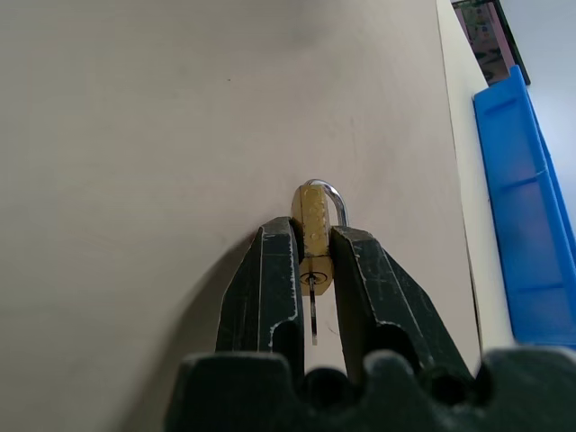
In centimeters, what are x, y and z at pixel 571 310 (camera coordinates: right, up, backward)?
(25.0, -8.2, -30.5)

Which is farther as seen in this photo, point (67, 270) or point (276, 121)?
point (276, 121)

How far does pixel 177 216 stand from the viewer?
90mm

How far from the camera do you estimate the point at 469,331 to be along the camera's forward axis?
0.730 feet

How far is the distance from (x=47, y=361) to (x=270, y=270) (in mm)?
44

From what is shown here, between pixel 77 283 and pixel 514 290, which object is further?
pixel 514 290

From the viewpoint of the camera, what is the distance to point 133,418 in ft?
0.232

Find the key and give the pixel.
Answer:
(313,319)

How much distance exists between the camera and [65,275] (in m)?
0.069

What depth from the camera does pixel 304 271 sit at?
9.6 cm

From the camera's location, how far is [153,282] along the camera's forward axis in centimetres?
8.1

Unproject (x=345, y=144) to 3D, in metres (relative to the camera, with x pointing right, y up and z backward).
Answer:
(0.028, 0.032, -0.160)

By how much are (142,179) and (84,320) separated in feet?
0.112

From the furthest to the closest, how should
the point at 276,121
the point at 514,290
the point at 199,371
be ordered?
the point at 514,290 → the point at 276,121 → the point at 199,371

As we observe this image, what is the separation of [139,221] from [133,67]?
1.66 inches

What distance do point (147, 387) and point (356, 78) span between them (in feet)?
0.568

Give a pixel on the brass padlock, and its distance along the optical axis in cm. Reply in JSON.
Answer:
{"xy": [314, 235], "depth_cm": 9.8}

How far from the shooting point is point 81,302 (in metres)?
0.070

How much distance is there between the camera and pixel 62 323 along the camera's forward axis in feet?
0.219
